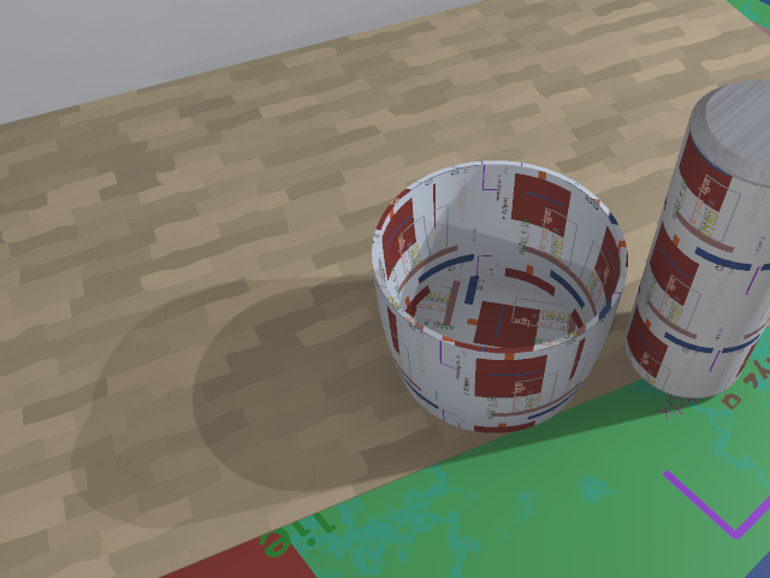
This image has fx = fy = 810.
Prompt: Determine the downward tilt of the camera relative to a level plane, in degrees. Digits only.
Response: 51

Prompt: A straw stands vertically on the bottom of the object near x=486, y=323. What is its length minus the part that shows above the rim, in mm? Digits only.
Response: 67

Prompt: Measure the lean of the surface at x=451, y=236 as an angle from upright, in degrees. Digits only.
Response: 6

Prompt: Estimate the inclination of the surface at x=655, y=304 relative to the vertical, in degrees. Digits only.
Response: 0

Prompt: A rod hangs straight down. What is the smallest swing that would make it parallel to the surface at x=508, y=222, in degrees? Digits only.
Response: 5

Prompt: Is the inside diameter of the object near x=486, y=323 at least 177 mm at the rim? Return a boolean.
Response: False

